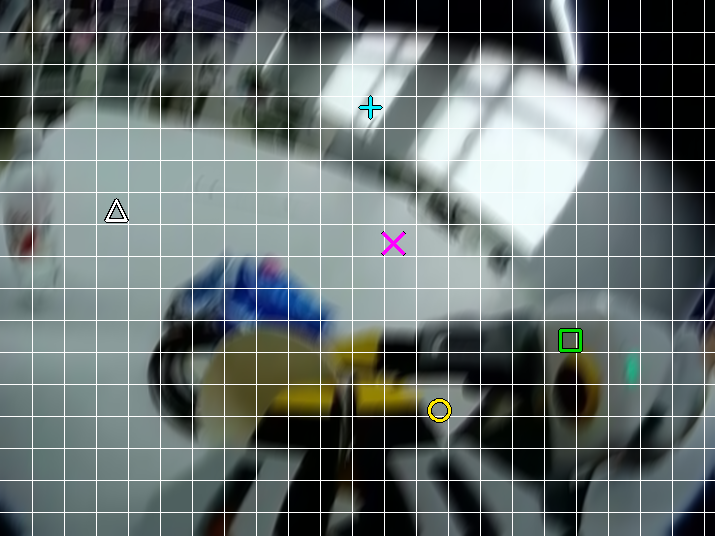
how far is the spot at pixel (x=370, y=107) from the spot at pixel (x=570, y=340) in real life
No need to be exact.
About 411 cm apart.
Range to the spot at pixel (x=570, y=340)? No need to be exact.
I'd say 8 cm.
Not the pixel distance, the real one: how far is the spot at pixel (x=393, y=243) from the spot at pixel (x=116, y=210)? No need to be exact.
About 71 cm.
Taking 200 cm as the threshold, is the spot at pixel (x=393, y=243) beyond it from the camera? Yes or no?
no
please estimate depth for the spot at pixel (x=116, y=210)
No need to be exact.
Looks like 29 cm.
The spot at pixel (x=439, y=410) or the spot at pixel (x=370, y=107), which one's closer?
The spot at pixel (x=439, y=410) is closest.
